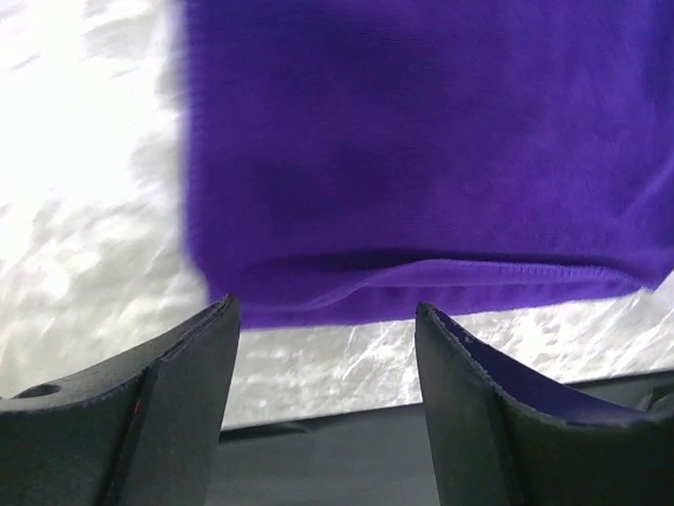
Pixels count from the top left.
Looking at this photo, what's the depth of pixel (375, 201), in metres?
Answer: 0.22 metres
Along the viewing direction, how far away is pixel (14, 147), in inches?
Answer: 7 inches
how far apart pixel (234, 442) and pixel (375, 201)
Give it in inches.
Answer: 7 inches
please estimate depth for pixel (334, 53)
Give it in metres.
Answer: 0.18 metres
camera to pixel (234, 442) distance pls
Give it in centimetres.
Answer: 28 centimetres
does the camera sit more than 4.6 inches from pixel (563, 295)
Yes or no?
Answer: Yes
